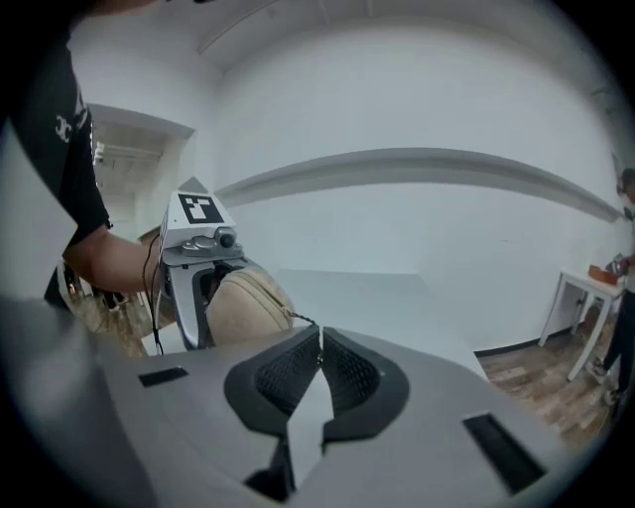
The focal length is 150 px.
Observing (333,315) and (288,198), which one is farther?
(288,198)

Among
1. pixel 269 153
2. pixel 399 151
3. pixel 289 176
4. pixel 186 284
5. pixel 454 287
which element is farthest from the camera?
pixel 289 176

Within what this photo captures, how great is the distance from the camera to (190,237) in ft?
0.437

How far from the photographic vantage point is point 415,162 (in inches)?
30.31

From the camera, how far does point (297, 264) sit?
119.7 centimetres

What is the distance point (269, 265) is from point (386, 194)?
42.87 inches

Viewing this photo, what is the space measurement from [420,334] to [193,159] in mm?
1981

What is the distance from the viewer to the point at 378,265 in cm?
97.6

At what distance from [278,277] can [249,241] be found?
0.549 metres

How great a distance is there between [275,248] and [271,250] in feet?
0.163

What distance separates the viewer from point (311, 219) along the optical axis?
1086 mm

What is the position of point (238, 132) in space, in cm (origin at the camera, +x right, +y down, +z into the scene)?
(-71.3, -107.6, 100.9)

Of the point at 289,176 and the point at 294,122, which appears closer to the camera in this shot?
the point at 294,122

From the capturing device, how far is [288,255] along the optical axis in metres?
1.211

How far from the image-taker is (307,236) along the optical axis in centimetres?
112.2

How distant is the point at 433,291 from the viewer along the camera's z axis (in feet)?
2.838

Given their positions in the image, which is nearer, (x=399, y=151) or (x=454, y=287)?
(x=399, y=151)

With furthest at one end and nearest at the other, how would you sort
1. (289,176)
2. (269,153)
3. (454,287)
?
(289,176) > (269,153) > (454,287)

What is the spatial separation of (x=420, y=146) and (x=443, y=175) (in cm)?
26.5

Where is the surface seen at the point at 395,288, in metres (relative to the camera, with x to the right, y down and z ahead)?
(0.399, 0.179, 0.729)

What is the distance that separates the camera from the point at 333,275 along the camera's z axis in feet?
3.345

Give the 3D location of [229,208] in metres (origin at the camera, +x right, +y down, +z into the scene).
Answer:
(-0.921, -0.466, 1.368)

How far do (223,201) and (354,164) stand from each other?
132.8cm
